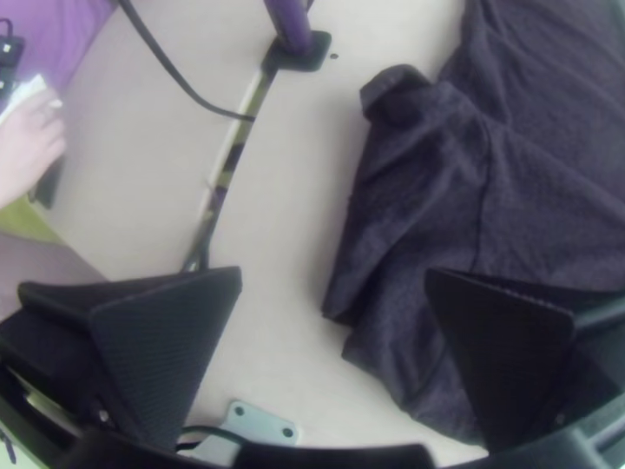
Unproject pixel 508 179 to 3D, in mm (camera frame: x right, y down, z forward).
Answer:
(132, -34, 168)

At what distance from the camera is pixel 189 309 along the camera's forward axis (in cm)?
7.4

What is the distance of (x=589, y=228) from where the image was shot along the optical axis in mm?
158

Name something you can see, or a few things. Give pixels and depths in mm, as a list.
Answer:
- shirt (440, 217): 182 mm

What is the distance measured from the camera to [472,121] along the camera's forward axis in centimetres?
15.4

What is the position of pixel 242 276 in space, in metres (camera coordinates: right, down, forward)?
(-0.051, 0.031, 0.212)

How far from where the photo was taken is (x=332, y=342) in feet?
0.63

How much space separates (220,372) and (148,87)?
295mm

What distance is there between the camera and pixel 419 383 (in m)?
0.16

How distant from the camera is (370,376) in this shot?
0.605 ft

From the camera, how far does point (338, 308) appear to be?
7.02 inches

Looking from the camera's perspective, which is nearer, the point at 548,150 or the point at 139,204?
the point at 548,150

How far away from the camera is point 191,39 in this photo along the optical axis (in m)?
0.26

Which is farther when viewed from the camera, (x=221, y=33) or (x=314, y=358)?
(x=221, y=33)

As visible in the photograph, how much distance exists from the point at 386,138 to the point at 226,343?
0.18 metres

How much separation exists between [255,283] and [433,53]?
9.22 inches

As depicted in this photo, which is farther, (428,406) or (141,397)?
(428,406)

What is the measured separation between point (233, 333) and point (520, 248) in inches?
8.42
